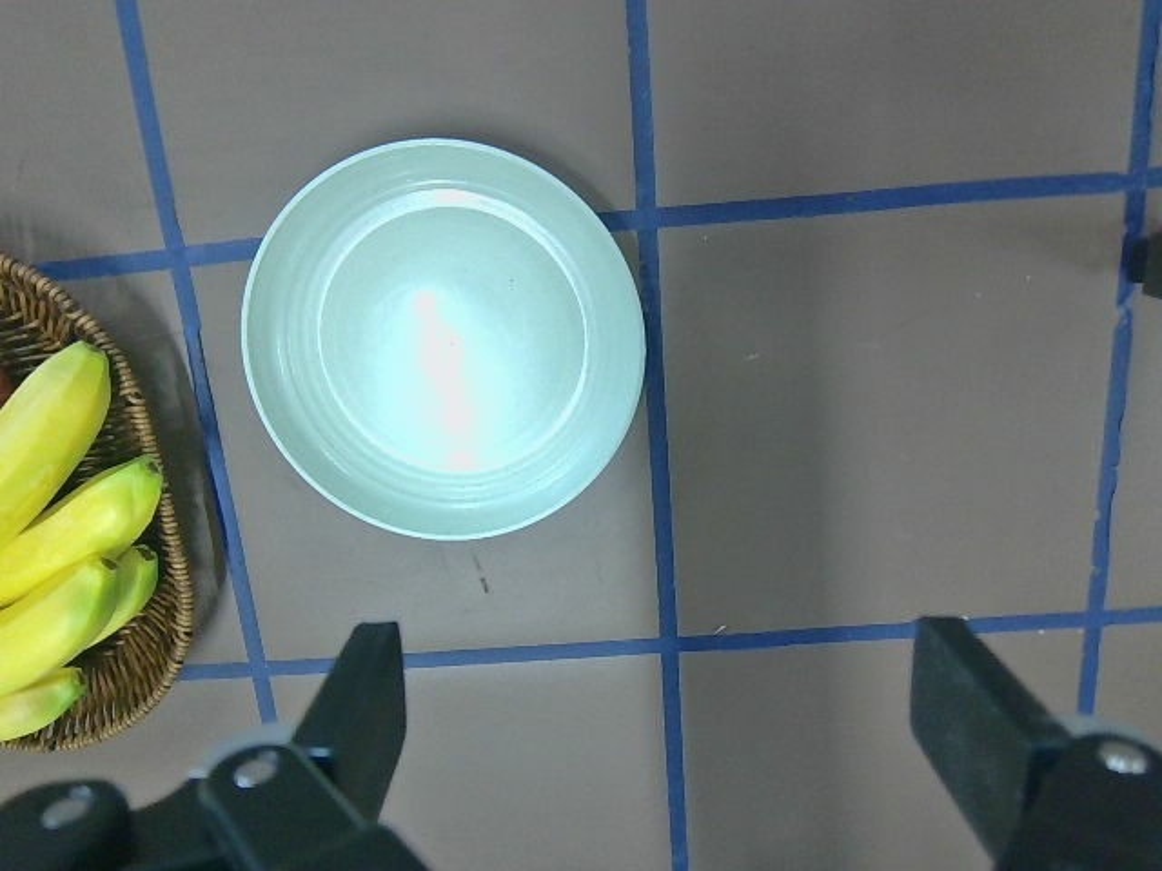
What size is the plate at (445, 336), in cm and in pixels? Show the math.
True size ~ 19.3 cm
Edge pixels: (242, 339), (643, 339)
Size in pixels = 643 - 242 = 401 px
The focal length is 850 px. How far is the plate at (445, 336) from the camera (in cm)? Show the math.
Depth = focal length * true size / size in pixels = 850 * 19.3 / 401 = 40.9 cm
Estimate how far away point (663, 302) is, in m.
0.428
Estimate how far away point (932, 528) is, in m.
0.460
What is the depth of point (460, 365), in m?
0.431
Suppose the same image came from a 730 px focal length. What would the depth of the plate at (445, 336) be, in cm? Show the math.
Depth = focal length * true size / size in pixels = 730 * 19.3 / 401 = 35.1 cm
